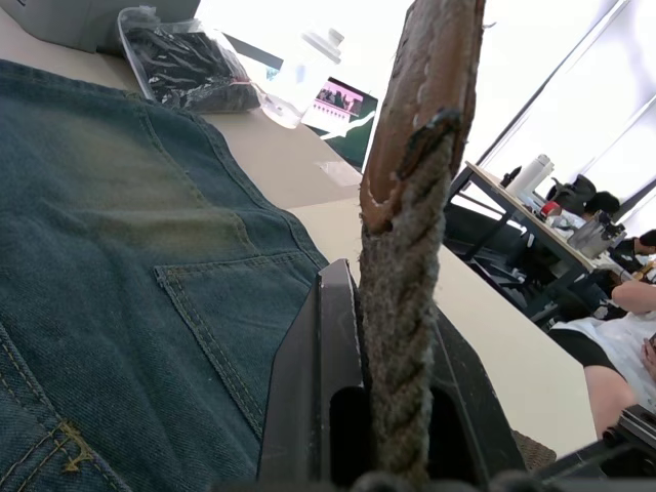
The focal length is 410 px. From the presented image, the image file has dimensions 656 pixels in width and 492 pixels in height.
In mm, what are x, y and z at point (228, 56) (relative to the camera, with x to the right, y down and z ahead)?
(-124, -238, 510)

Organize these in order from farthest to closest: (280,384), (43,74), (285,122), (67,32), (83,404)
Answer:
(285,122) → (67,32) → (43,74) → (83,404) → (280,384)

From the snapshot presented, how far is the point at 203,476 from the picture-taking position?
6.56 inches

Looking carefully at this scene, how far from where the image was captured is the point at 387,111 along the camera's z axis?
70mm

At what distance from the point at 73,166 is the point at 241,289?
142mm

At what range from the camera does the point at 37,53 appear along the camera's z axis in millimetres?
360

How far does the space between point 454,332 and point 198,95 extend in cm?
45.5

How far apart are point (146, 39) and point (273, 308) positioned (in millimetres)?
324

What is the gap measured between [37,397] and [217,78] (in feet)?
1.358

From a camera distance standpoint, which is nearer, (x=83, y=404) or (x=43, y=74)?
(x=83, y=404)

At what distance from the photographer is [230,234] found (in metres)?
0.313

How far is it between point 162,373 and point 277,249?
161 millimetres

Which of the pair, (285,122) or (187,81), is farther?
(285,122)

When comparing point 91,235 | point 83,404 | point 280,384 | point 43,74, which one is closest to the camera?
point 280,384

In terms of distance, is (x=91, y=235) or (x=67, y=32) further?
(x=67, y=32)

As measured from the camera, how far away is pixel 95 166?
287 mm

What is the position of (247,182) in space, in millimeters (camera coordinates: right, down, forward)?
(-77, -60, 394)

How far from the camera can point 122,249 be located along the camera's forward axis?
23.4cm

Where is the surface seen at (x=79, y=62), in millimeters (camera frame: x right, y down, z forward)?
(-240, -178, 390)

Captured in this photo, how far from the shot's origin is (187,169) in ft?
1.154

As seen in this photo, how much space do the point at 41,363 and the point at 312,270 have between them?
0.211 m

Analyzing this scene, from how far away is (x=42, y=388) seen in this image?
15.6cm

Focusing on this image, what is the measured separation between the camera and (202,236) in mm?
291
